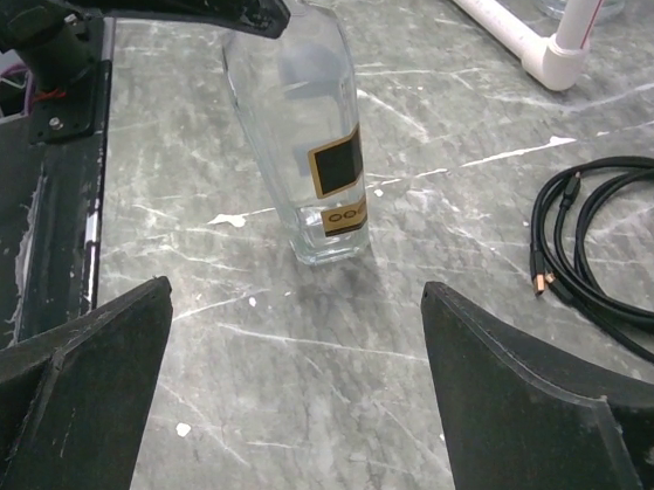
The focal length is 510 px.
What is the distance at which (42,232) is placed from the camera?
46.8cm

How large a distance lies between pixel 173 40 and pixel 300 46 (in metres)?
0.403

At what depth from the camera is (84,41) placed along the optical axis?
0.586 metres

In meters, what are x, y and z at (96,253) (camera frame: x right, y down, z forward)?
(-0.208, 0.007, 0.451)

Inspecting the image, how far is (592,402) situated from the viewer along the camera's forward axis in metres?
0.062

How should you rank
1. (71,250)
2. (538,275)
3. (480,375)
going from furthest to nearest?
(71,250)
(538,275)
(480,375)

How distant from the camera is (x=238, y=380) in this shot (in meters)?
0.379

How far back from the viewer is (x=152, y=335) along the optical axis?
0.134 meters

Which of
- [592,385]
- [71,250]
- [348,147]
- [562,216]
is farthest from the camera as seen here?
[71,250]

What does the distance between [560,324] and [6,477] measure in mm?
367

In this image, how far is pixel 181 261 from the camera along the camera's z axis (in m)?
0.435

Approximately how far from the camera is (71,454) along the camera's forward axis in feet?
0.298

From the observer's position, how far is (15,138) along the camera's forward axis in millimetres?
530

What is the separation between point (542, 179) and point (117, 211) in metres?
0.381

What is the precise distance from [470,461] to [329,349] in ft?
0.917

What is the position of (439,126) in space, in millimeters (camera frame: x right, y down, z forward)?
(103, -109, 469)

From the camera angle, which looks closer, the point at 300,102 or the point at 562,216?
the point at 300,102

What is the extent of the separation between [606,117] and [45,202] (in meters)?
0.529

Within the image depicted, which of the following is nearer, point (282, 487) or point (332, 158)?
point (332, 158)

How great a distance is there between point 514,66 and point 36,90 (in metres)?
0.512

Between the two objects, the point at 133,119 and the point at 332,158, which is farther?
the point at 133,119

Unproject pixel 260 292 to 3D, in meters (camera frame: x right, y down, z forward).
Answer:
(-0.054, 0.039, 0.411)

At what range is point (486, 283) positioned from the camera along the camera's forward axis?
0.391 meters
